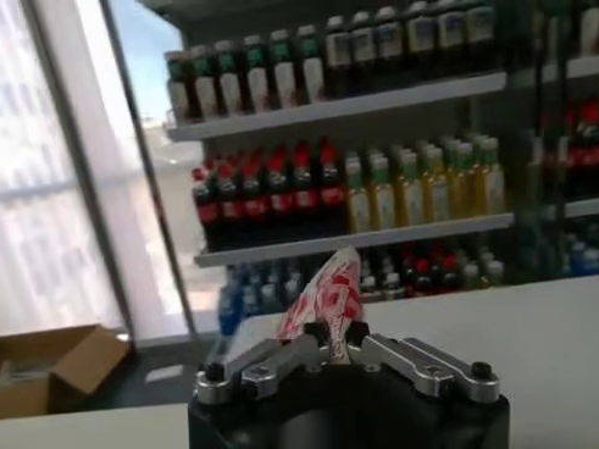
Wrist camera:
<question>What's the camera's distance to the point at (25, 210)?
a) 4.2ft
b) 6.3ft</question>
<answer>b</answer>
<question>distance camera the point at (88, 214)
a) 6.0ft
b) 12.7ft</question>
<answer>a</answer>
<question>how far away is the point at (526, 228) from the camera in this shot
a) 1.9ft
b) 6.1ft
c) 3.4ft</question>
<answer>c</answer>
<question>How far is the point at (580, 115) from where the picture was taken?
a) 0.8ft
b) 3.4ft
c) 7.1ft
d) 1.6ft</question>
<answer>b</answer>
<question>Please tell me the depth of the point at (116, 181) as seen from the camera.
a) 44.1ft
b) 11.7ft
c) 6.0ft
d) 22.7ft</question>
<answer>c</answer>
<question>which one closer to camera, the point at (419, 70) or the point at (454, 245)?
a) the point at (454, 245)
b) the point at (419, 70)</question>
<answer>b</answer>
